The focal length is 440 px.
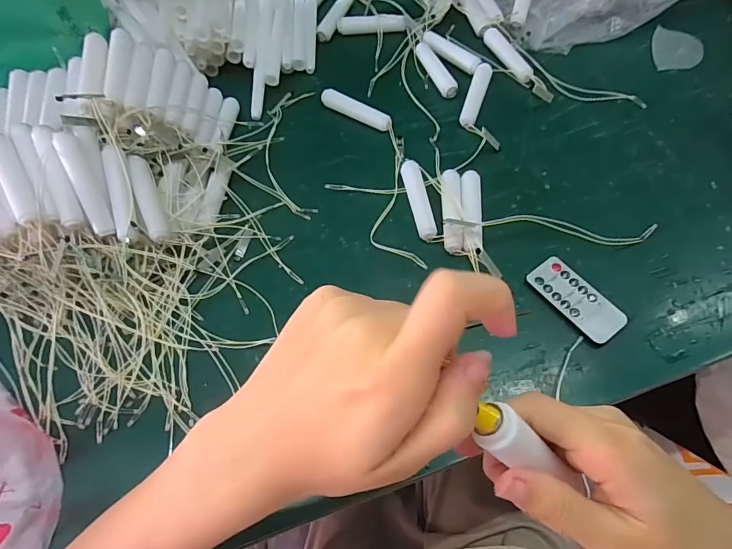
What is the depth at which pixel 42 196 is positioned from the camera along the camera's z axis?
0.385m

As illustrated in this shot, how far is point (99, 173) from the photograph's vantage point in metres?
0.405

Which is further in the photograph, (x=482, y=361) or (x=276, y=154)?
(x=276, y=154)

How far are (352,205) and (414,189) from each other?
0.065 m

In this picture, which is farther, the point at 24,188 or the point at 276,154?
the point at 276,154

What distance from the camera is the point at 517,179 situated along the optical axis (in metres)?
0.451

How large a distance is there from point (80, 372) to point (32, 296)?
0.079 metres

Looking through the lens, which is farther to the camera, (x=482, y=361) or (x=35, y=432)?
(x=35, y=432)

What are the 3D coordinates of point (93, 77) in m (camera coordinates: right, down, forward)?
(-0.264, -0.191, 0.443)

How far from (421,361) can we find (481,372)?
30mm

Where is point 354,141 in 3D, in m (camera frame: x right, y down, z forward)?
(-0.012, -0.149, 0.500)

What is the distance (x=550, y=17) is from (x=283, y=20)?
0.332m

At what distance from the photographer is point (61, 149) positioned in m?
0.388

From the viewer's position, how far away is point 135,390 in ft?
1.211

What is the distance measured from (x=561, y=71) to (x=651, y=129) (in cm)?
12.7

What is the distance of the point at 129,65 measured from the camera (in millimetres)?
460

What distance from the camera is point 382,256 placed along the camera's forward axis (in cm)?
41.3

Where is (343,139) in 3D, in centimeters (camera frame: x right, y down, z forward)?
(-2.5, -15.2, 50.4)

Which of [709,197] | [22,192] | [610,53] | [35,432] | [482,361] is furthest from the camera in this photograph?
[610,53]

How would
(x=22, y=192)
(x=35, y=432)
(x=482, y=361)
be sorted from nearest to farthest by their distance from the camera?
(x=482, y=361) → (x=35, y=432) → (x=22, y=192)

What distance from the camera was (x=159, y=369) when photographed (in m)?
0.379

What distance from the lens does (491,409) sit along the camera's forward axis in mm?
165

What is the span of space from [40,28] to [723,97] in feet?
2.507
